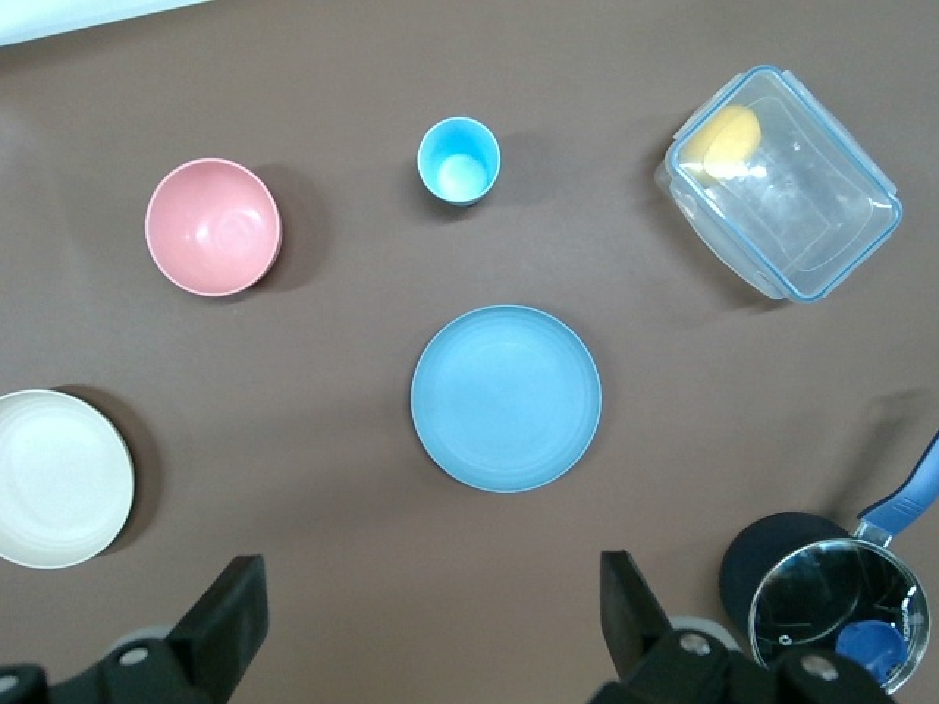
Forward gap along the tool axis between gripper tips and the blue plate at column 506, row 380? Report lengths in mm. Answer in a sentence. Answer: The gripper's remaining advance to be level with the blue plate at column 506, row 380 is 446 mm.
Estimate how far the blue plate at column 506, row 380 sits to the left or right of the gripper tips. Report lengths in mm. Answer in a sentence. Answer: The lateral offset of the blue plate at column 506, row 380 from the gripper fingertips is 51 mm right.
